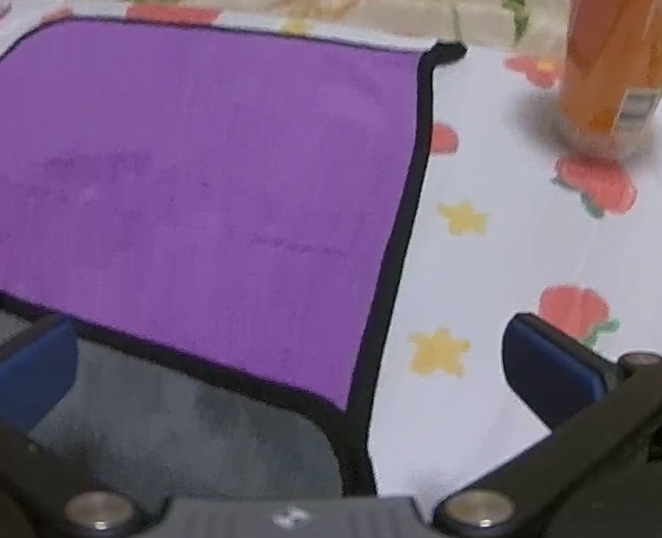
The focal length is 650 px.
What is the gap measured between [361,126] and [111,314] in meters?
0.174

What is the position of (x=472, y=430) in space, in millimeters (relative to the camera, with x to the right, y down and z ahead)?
(51, 59, 225)

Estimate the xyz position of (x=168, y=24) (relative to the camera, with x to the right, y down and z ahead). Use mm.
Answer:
(-116, -174, 429)

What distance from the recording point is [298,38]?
41.8 centimetres

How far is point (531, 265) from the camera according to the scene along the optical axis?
28.5cm

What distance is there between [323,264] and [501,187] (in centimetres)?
11.0

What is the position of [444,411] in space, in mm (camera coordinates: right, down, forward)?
(41, 53, 231)

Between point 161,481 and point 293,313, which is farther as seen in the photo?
point 293,313

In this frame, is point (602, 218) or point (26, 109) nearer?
point (602, 218)

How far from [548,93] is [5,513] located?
15.91 inches

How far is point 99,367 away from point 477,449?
138 millimetres

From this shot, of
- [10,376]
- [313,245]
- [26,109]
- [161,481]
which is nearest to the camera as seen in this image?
[10,376]

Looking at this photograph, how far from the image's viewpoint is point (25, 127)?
33.5cm

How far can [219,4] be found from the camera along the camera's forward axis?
514mm

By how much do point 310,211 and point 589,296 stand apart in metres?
0.133

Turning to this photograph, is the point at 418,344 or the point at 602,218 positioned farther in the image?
the point at 602,218

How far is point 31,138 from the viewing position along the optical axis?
1.077 ft

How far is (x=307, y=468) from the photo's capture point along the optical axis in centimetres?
19.8

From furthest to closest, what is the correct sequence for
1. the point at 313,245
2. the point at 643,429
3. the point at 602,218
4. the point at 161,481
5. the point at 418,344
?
the point at 602,218
the point at 313,245
the point at 418,344
the point at 161,481
the point at 643,429

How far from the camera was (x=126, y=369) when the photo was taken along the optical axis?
22.5 cm

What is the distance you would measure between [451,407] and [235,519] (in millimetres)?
183

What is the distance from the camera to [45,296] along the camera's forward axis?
9.88 inches

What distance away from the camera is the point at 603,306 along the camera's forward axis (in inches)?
10.57
